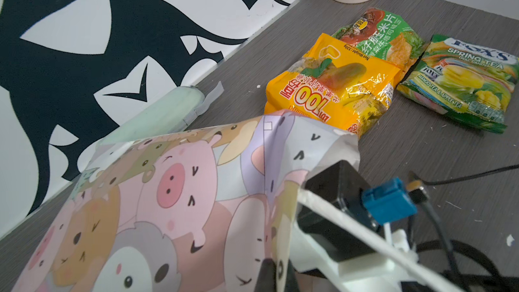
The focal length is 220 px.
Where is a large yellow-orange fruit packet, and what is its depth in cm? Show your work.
Pixel: (336, 86)
Edge pixels: (285, 71), (392, 96)
Size in the image = sqrt((392 - 285)^2 + (96 - 71)^2) = 110 px
Real size ≈ 15.2 cm
Depth = focal length * real size / size in the image = 220 * 15.2 / 110 = 30.4 cm
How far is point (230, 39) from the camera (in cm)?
47.7
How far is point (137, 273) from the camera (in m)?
0.148
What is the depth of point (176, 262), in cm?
13.8
